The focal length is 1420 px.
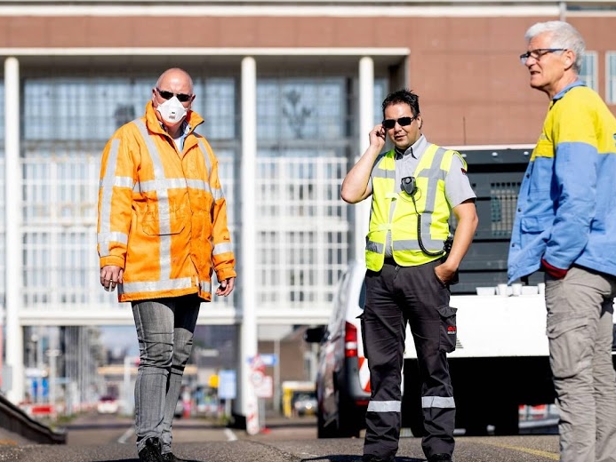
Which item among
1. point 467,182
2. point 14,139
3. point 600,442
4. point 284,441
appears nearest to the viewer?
point 600,442

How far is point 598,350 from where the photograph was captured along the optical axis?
600 centimetres

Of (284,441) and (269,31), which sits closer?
(284,441)

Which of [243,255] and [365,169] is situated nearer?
[365,169]

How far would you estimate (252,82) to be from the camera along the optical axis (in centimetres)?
5484

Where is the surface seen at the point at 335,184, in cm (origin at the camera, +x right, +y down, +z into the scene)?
(106, -179, 5435)

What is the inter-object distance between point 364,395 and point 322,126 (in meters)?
42.5

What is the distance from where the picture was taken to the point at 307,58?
55.7 meters

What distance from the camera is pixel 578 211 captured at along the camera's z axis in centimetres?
581

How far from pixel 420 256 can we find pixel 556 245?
216cm

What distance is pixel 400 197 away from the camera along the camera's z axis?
8121mm

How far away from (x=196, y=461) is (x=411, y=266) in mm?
1974

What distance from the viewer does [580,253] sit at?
5833 mm

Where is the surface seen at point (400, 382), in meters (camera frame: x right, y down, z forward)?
(0.53, 0.87, 8.15)

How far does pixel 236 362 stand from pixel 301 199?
7.56m

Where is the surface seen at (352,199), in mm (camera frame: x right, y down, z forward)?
(257, -182, 8194)

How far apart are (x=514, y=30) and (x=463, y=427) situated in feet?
138

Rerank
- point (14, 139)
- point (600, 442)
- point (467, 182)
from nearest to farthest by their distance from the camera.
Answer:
point (600, 442) < point (467, 182) < point (14, 139)

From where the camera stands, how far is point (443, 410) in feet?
26.4

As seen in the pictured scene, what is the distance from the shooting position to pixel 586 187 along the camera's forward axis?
5.83 m

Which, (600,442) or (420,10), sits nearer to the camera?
(600,442)

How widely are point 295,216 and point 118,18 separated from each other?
1027cm

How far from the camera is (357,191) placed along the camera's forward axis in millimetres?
8211
